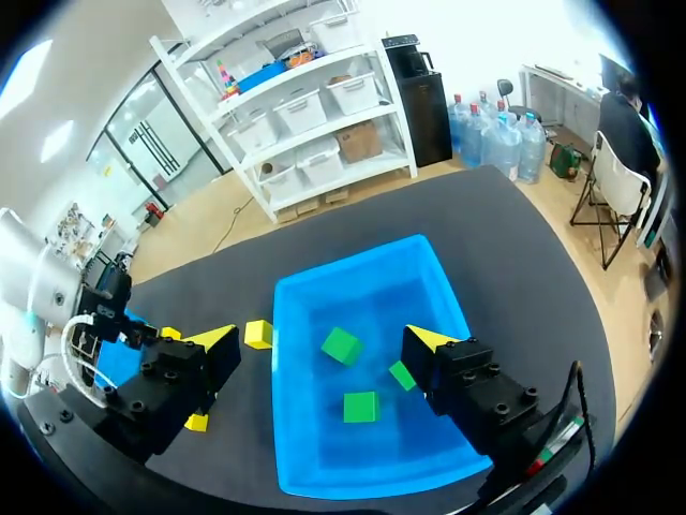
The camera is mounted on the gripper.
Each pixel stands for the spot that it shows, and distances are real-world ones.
What's the as-the-crow-flies distance from the point at [267, 312] to the point at [240, 65]?
Answer:
1814 millimetres
Find the distance between the point at [461, 81] and the point at [196, 121].
Answer:
3384 millimetres
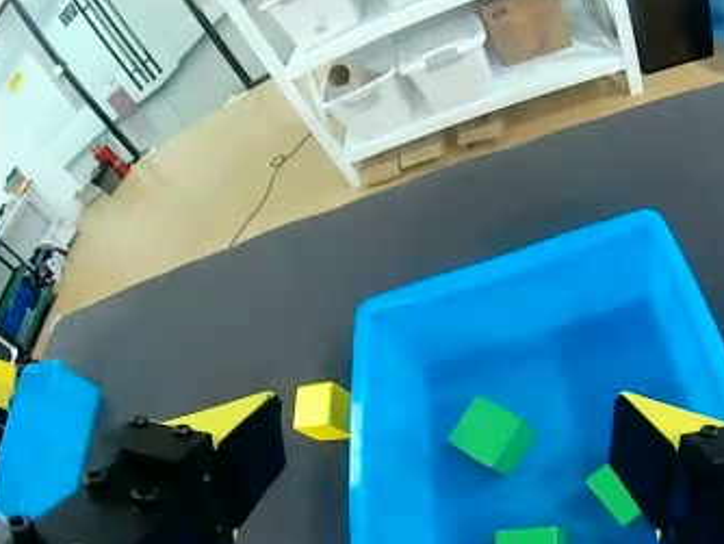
What's the as-the-crow-flies distance from the point at [480, 425] to the point at [419, 395]?
Answer:
62 millimetres
Find the distance between the point at [582, 96] and the point at [295, 202].
Answer:
1247 millimetres
